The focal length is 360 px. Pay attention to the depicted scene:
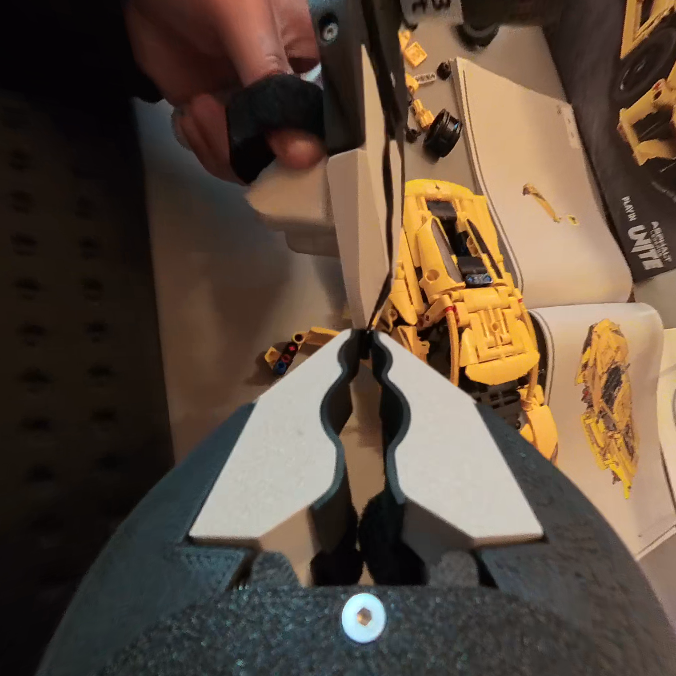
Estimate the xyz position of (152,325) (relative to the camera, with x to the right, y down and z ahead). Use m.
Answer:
(-0.099, -0.005, 0.207)

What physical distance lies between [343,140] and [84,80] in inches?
6.88

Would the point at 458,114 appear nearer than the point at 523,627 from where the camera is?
No

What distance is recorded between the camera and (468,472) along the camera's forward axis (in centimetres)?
7.1

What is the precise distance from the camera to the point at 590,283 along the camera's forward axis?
14.07 inches

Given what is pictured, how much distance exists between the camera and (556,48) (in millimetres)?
458

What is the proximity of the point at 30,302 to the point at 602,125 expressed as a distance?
57.2 cm

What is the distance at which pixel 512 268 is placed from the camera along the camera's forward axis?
31.7 centimetres

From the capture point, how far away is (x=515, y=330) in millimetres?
231

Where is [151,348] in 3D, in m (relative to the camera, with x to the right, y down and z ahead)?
(-0.098, 0.008, 0.201)

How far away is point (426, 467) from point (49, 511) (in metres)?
0.173

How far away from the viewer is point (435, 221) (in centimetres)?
24.2

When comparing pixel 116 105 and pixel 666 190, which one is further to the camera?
pixel 666 190

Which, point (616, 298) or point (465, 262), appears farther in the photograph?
point (616, 298)

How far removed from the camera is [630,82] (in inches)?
15.68

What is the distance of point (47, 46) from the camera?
0.204 m

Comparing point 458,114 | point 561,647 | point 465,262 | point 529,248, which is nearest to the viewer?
point 561,647

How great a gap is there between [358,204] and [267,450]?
0.316ft

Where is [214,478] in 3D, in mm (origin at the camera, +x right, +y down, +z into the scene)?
(-25, 30, 75)

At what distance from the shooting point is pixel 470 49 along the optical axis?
0.400 metres

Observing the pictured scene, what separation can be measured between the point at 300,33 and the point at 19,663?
285 millimetres

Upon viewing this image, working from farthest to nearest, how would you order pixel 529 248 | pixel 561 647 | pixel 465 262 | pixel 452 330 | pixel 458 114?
pixel 458 114, pixel 529 248, pixel 465 262, pixel 452 330, pixel 561 647
